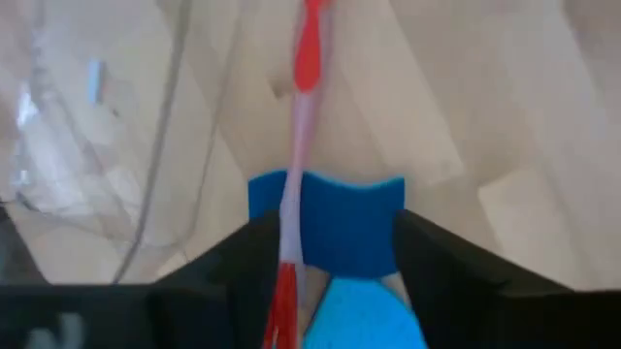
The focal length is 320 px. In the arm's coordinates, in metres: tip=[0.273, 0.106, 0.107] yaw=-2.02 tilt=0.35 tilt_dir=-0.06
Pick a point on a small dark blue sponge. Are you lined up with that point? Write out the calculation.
Small dark blue sponge: at (345, 228)
Spot straight below the gripper: (345, 196)
Gap right in the picture ≈ 0.000 m
Gap up in the picture ≈ -0.021 m
Picture right, in the arm's axes = (cos(yaw), sin(yaw)) = (cos(-2.02), sin(-2.02)) = (-0.434, -0.901)
Picture up, in the arm's axes = (-sin(yaw), cos(yaw)) = (0.901, -0.434)
Move = gap right * picture right + gap up * picture up = 0.000 * (-0.434, -0.901) + (-0.021) * (0.901, -0.434) = (-0.019, 0.009) m
Goal = tip + move = (0.273, 0.106) + (-0.019, 0.009) = (0.254, 0.115) m
Length of the move = sqrt((-0.019)^2 + 0.009^2) = 0.021 m
Lined up (within 0.02 m)? 0.021 >= 0.02, so no
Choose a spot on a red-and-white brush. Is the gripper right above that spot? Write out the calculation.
Red-and-white brush: at (295, 194)
Spot straight below the gripper: (345, 196)
Gap right in the picture ≈ -0.033 m
Gap up in the picture ≈ 0.001 m
Picture right, in the arm's axes = (cos(yaw), sin(yaw)) = (cos(-2.02), sin(-2.02)) = (-0.434, -0.901)
Picture up, in the arm's axes = (-sin(yaw), cos(yaw)) = (0.901, -0.434)
Move = gap right * picture right + gap up * picture up = -0.033 * (-0.434, -0.901) + 0.001 * (0.901, -0.434) = (0.015, 0.029) m
Goal = tip + move = (0.273, 0.106) + (0.015, 0.029) = (0.288, 0.135) m
Length of the move = sqrt(0.015^2 + 0.029^2) = 0.033 m
Lined up (within 0.02 m)? 0.033 >= 0.02, so no
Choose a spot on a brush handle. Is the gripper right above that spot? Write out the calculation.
Brush handle: at (289, 241)
Spot straight below the gripper: (345, 196)
Gap right in the picture ≈ -0.036 m
Gap up in the picture ≈ -0.029 m
Picture right, in the arm's axes = (cos(yaw), sin(yaw)) = (cos(-2.02), sin(-2.02)) = (-0.434, -0.901)
Picture up, in the arm's axes = (-sin(yaw), cos(yaw)) = (0.901, -0.434)
Move = gap right * picture right + gap up * picture up = -0.036 * (-0.434, -0.901) + (-0.029) * (0.901, -0.434) = (-0.011, 0.045) m
Goal = tip + move = (0.273, 0.106) + (-0.011, 0.045) = (0.262, 0.151) m
Length of the move = sqrt((-0.011)^2 + 0.045^2) = 0.046 m
Lined up (within 0.02 m)? 0.046 >= 0.02, so no
